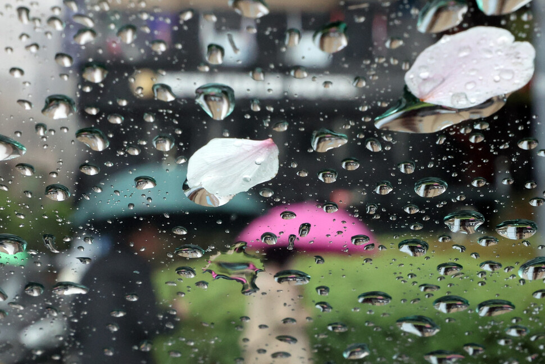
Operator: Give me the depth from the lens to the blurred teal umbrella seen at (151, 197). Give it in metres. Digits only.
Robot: 2.93
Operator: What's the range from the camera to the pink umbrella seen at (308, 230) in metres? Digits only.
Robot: 3.01
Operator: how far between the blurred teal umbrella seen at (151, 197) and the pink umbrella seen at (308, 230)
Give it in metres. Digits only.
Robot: 1.00
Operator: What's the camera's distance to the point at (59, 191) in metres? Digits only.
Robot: 2.89
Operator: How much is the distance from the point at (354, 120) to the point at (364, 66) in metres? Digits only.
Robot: 0.31
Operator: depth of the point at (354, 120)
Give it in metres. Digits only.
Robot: 2.67
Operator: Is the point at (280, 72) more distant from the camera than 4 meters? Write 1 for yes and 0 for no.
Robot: 0
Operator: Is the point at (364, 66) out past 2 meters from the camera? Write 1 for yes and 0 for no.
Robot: 1
